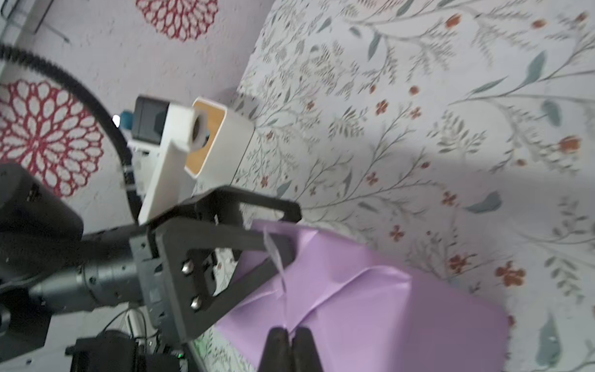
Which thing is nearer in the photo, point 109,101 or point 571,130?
point 571,130

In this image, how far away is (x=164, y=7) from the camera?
0.622 m

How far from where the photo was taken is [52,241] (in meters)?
0.218

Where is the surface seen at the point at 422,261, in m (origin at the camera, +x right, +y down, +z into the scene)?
(0.105, 0.058, 0.282)

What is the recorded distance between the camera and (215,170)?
543mm

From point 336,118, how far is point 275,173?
12.3 cm

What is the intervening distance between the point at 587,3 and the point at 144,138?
13.59 inches

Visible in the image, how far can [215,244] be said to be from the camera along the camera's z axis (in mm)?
198

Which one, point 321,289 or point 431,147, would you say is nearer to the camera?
point 321,289

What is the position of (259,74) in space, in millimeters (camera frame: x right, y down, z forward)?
(-74, -201, 612)

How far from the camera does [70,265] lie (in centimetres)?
23.5

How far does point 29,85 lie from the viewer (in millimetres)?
539

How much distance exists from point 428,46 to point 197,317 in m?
0.324

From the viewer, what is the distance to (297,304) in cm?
18.2

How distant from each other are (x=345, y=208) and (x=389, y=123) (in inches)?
3.85

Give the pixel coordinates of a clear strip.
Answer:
[272,247]

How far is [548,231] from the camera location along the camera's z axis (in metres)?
0.225
